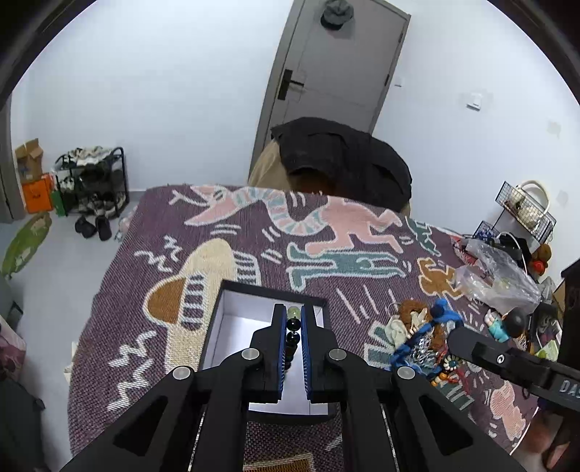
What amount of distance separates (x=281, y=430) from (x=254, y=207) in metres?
0.351

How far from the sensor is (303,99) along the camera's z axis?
1.287 meters

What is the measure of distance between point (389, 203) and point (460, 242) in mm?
277

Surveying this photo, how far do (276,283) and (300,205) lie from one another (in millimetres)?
192

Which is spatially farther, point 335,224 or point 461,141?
point 461,141

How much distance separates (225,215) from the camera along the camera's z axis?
37.3cm

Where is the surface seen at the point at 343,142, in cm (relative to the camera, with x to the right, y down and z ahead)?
(15.4, -32.8, 60.0)

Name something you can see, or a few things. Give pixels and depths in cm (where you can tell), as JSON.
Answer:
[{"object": "box", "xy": [218, 320]}, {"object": "plastic bag", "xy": [497, 272]}, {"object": "purple rug", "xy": [152, 225], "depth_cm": 30.3}]

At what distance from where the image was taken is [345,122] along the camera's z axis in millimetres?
1464

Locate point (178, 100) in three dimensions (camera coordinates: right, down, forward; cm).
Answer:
(-75.9, -102.1, 109.5)

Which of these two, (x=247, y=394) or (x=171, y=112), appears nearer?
(x=247, y=394)

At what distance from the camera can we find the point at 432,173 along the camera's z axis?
102.7cm

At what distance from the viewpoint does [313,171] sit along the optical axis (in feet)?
1.919

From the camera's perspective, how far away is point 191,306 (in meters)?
0.230

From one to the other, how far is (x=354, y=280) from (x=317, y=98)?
1487mm

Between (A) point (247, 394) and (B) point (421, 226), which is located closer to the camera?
(A) point (247, 394)

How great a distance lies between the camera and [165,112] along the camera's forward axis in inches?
44.20

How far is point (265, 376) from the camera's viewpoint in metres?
0.072
